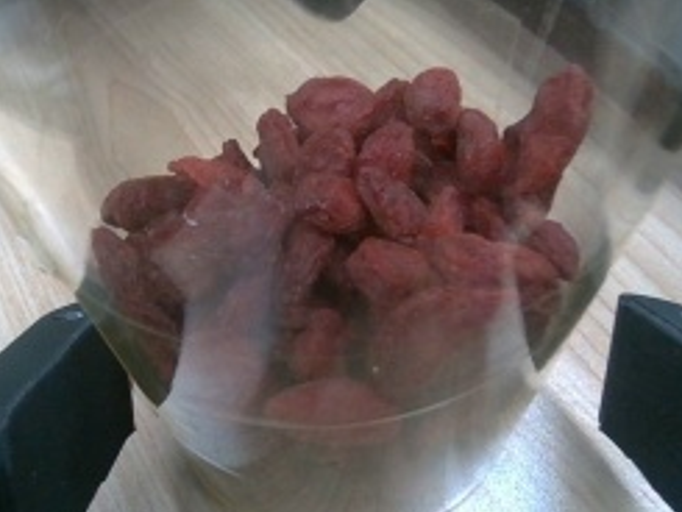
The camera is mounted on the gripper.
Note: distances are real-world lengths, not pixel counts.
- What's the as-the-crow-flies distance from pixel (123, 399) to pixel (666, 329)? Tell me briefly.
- About 75 millimetres, straight-line.
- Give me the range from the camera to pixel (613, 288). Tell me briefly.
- That's 127 millimetres.
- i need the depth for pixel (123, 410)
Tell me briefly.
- Maybe 88 millimetres.
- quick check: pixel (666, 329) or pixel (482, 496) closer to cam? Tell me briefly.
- Pixel (666, 329) is closer.
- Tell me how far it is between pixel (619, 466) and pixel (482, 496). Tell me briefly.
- My estimate is 25 millimetres.
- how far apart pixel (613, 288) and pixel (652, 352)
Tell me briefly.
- 51 millimetres
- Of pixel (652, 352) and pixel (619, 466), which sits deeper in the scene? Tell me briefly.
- The farther one is pixel (619, 466).
